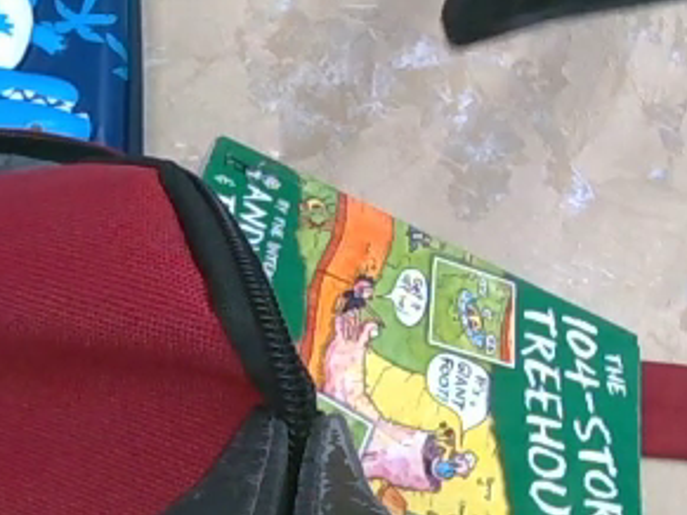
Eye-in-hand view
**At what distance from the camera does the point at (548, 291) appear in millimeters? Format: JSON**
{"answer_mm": 418}

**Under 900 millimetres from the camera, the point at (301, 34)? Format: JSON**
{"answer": true}

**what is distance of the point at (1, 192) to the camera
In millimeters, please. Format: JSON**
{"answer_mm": 182}

